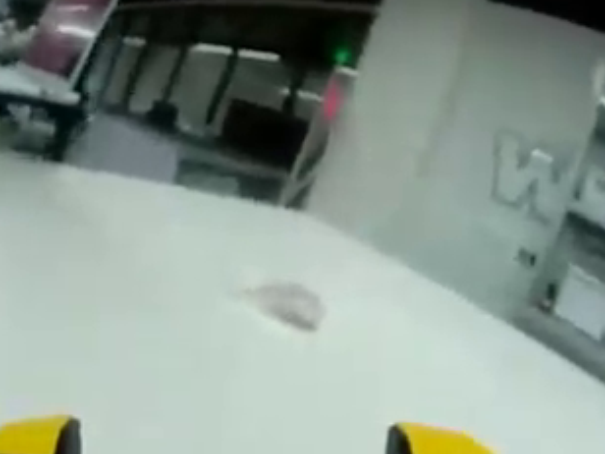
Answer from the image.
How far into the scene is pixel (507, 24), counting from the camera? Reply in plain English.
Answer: Looking through the camera, pixel (507, 24) is about 2.57 m away.
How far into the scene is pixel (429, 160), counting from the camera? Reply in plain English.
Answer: Looking through the camera, pixel (429, 160) is about 2.84 m away.
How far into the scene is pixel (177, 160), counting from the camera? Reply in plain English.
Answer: Looking through the camera, pixel (177, 160) is about 2.23 m away.
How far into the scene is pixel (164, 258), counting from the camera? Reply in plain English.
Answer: Looking through the camera, pixel (164, 258) is about 0.47 m away.
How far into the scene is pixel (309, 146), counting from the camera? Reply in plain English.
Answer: Looking through the camera, pixel (309, 146) is about 3.29 m away.
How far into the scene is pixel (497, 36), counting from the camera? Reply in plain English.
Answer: Looking through the camera, pixel (497, 36) is about 2.61 m away.
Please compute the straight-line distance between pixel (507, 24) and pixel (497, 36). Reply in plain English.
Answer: A straight line from pixel (507, 24) to pixel (497, 36) would be 0.14 m long.
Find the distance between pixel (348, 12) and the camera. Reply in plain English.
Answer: Pixel (348, 12) sits 3.54 m from the camera.
